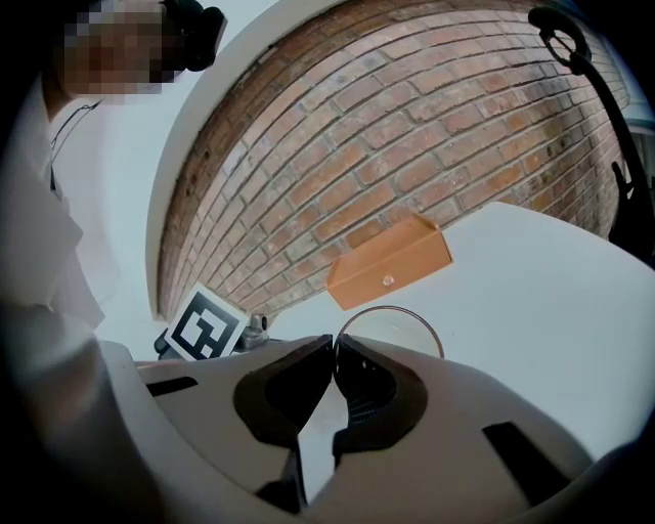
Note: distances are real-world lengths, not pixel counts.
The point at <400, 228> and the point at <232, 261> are 60 centimeters apart.
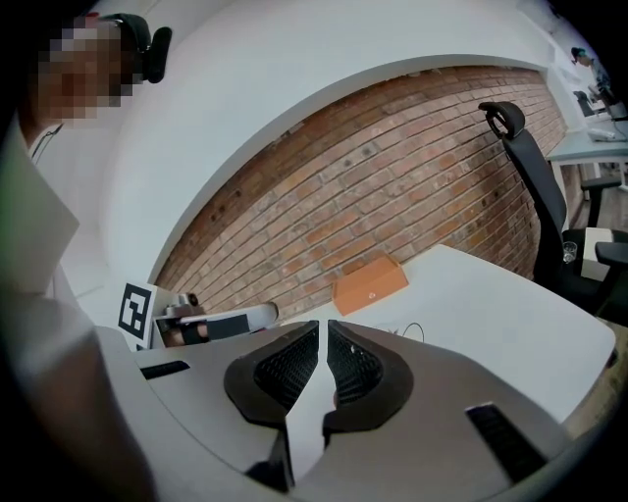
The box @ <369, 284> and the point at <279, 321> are 52 centimeters apart.
